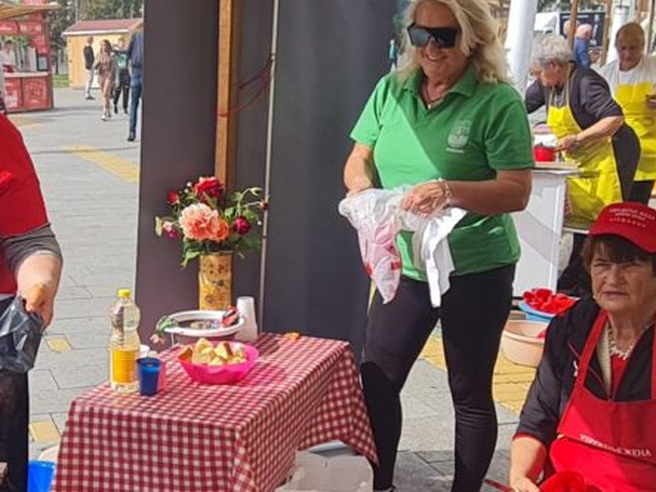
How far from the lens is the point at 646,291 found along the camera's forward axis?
8.69ft

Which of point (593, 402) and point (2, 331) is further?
point (593, 402)

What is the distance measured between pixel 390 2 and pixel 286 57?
0.49 m

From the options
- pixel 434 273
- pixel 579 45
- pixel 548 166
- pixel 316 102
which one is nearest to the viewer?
pixel 434 273

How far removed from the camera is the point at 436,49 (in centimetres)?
324

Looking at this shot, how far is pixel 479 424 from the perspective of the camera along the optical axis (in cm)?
354

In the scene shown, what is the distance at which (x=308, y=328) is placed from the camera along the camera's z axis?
13.6 feet

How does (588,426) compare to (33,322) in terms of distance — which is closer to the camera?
(33,322)

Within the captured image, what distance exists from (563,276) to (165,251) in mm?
3302

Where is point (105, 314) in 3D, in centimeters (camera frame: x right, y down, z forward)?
(-154, 48, 643)

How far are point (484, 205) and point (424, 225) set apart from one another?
0.21 m

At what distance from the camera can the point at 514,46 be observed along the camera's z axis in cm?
693

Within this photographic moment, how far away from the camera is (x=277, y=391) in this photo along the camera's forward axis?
9.12ft

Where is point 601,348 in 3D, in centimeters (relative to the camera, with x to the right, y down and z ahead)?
(71, 28, 273)

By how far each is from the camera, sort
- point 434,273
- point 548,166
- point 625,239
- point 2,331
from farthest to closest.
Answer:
point 548,166
point 434,273
point 625,239
point 2,331

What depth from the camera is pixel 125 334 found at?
279cm

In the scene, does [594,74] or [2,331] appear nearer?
[2,331]

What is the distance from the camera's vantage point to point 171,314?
356 centimetres

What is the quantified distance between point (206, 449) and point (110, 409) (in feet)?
0.94

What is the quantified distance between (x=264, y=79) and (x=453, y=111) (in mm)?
871

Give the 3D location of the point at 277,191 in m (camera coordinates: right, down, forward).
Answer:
(-0.22, -0.23, 3.99)

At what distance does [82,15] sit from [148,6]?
6911cm

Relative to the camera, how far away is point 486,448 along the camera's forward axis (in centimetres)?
361
